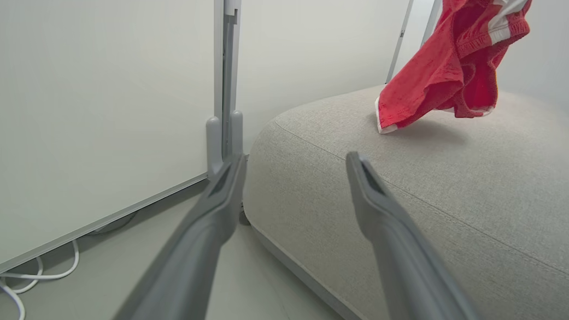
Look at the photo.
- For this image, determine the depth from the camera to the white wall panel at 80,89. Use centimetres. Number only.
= 45.9
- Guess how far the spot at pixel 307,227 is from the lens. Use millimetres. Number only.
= 441
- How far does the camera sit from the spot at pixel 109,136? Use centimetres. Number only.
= 53.0
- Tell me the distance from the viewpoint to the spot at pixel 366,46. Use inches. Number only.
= 43.0
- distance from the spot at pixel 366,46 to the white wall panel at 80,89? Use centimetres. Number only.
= 101.3
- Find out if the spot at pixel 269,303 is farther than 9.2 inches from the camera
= yes
